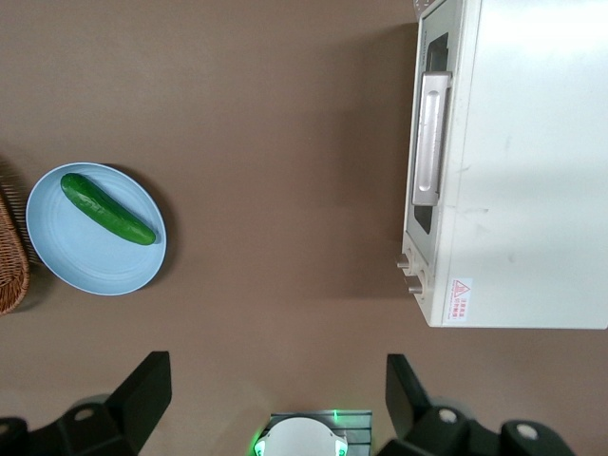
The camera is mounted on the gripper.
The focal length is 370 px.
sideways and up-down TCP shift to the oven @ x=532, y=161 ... 23 centimetres to the right, then 9 centimetres up
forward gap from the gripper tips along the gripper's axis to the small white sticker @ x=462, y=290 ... 25 centimetres
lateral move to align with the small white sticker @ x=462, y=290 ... 18 centimetres to the right
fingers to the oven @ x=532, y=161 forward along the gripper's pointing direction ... 22 centimetres
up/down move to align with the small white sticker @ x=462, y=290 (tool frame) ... 5 centimetres down
